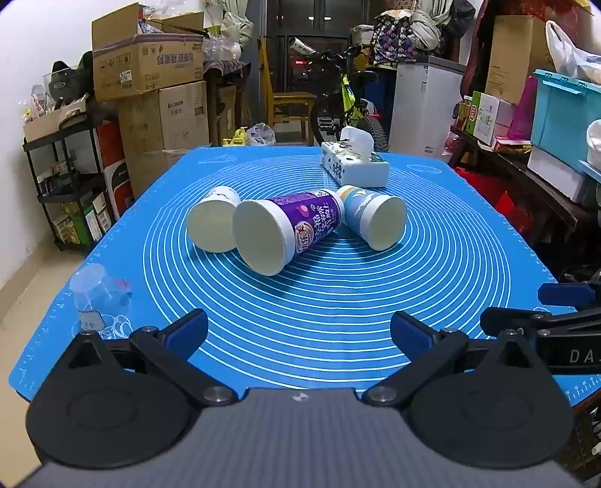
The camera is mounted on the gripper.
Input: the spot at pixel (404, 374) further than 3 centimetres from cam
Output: yep
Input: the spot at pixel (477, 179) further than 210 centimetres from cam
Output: nope
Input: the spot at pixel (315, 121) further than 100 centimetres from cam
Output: yep
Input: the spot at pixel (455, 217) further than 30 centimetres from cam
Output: yep
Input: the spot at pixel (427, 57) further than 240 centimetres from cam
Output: nope
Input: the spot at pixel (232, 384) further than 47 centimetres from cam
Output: nope
